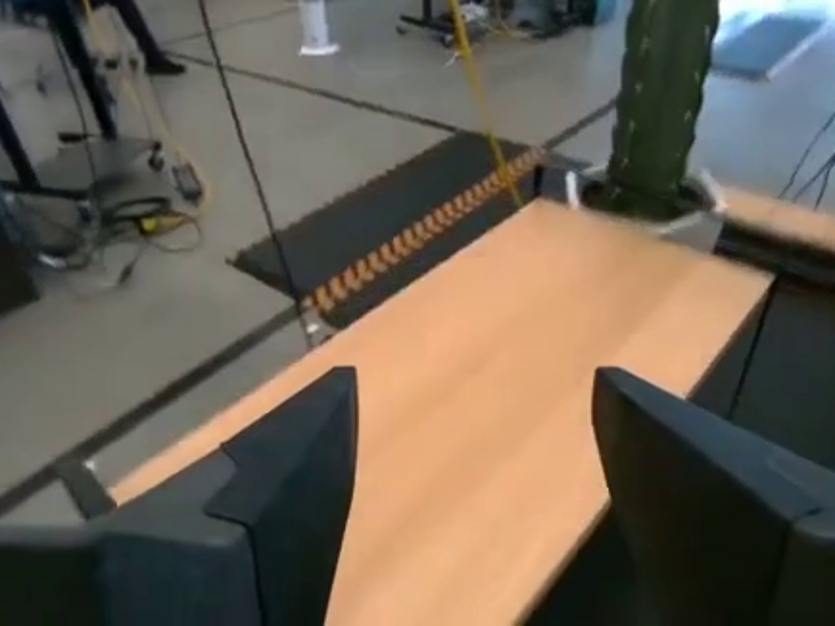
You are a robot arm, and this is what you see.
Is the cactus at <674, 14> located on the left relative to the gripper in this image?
No
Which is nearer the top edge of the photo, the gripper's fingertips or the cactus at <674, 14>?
The cactus at <674, 14>
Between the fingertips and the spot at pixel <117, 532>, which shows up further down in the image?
The spot at pixel <117, 532>
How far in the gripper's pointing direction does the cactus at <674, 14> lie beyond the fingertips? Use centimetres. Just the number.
40.6
